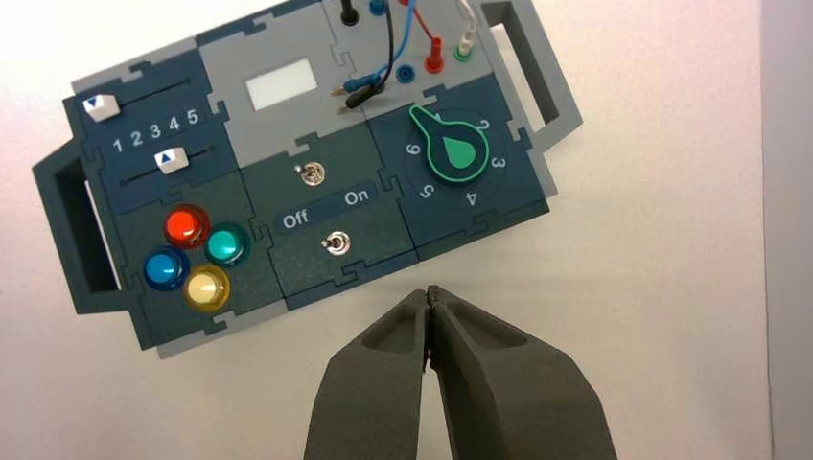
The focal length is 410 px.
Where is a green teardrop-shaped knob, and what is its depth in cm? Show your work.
Pixel: (455, 139)
Endpoints: (435, 174), (454, 121)
Apparent span = √((454 − 435)² + (174 − 121)²) = 56 px
True span ≈ 3.8 cm
Distance = focal length × true span ÷ apparent span = 410 × 3.8 ÷ 56 = 27.8 cm
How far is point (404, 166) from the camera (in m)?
0.290
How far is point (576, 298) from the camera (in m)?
0.365
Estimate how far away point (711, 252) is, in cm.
36.4
